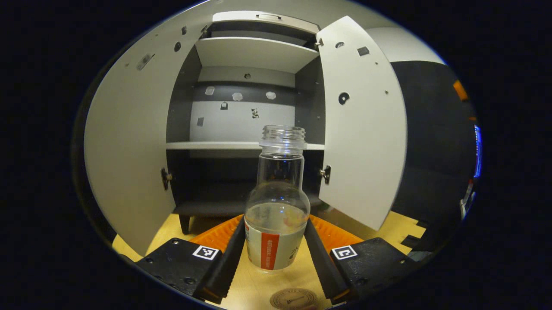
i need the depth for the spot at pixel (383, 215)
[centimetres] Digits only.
19.3

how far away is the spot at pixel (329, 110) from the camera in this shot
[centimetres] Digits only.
37.0

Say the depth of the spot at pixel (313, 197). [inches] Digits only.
17.0

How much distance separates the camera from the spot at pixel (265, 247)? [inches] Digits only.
3.8

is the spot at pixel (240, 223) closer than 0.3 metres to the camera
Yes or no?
yes

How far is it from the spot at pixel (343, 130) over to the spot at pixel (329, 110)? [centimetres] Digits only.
9.3

